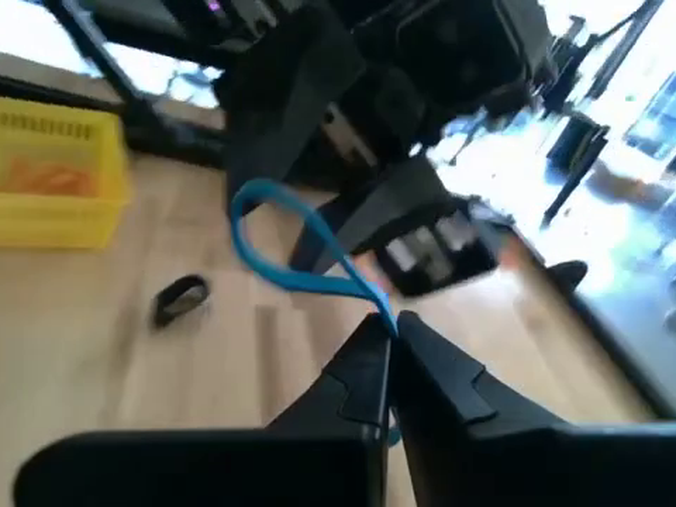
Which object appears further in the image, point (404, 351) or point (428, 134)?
point (428, 134)

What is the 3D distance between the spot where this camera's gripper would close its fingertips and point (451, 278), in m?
0.116

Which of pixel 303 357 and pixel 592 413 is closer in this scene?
pixel 303 357

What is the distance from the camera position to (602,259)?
3.043 metres

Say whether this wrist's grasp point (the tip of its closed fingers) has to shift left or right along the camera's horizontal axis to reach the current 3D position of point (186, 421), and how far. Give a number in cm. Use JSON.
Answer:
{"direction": "left", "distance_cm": 11.0}

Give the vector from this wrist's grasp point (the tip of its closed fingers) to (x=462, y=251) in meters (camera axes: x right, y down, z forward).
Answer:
(0.045, -0.019, 0.106)

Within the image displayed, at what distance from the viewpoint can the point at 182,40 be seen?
2.433 ft

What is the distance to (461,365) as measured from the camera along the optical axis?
74 mm

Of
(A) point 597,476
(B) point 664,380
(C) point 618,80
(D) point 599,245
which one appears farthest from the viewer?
(C) point 618,80

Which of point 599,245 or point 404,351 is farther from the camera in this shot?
point 599,245

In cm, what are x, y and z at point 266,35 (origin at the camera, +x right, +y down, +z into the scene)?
(-2.5, -7.7, 16.3)

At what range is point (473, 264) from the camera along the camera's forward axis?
21.6cm

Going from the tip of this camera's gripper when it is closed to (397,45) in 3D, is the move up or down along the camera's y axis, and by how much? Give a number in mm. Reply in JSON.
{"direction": "up", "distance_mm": 102}

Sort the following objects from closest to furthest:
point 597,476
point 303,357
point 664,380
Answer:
point 597,476
point 303,357
point 664,380

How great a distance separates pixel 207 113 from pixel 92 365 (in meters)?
0.458

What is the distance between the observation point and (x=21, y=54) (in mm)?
609

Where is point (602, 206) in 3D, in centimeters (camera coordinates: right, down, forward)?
(219.2, -39.3, 370.3)

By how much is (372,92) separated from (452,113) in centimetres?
3.6

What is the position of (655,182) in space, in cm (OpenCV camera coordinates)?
(273.2, -61.3, 381.1)

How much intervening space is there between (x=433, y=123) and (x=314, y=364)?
229 millimetres

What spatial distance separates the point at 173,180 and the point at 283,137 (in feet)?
1.318

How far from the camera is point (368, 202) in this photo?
0.545 feet

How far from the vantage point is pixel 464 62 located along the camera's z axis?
179 mm

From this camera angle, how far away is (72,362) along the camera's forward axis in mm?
296

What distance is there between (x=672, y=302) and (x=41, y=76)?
11.456 ft

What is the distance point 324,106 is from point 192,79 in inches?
26.88

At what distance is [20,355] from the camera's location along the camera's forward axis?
289 mm
